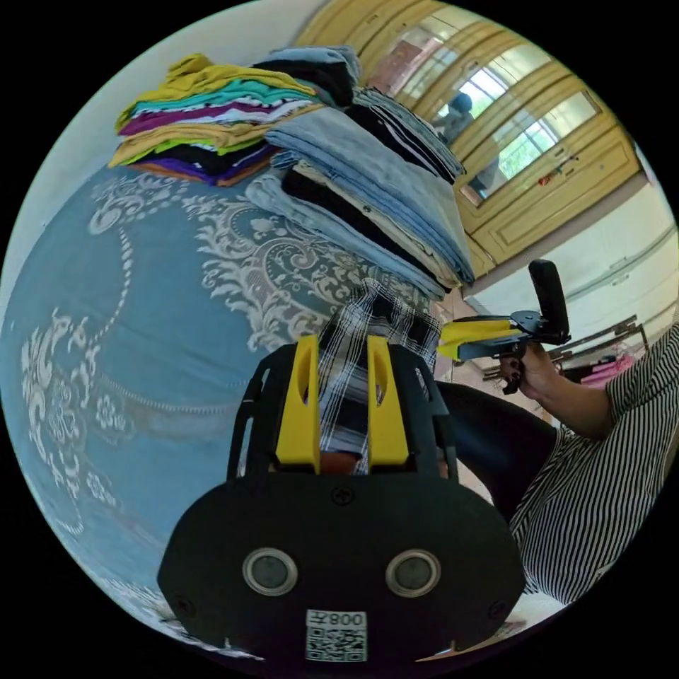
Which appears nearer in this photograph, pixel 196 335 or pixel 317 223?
pixel 196 335

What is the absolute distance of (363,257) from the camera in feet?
1.074

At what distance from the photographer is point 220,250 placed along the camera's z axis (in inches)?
9.09

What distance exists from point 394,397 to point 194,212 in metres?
0.387

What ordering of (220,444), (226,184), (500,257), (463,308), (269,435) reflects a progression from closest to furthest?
1. (269,435)
2. (220,444)
3. (226,184)
4. (500,257)
5. (463,308)

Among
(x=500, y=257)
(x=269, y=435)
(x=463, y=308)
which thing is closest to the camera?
(x=269, y=435)

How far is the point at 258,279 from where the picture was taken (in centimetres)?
24.3

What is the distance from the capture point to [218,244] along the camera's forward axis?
0.232m

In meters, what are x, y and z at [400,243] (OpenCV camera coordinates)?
(0.092, -0.162, 0.287)

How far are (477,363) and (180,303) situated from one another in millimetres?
1690

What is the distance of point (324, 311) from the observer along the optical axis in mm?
267

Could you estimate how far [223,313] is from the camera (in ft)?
0.700

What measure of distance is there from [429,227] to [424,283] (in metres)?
0.113

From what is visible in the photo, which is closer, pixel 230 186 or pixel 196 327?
pixel 196 327

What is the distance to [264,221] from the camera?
272mm

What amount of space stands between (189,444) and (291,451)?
18.7 centimetres

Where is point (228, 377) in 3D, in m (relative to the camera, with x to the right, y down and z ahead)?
(-0.126, 0.035, 0.197)

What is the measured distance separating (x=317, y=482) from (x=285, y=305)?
22.8 cm

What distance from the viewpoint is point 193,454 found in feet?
0.512

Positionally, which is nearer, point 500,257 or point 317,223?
point 317,223

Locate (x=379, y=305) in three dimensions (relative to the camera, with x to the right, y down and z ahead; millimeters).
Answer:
(53, -58, 283)

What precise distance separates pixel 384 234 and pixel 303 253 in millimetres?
131

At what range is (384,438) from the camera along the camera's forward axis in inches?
2.66
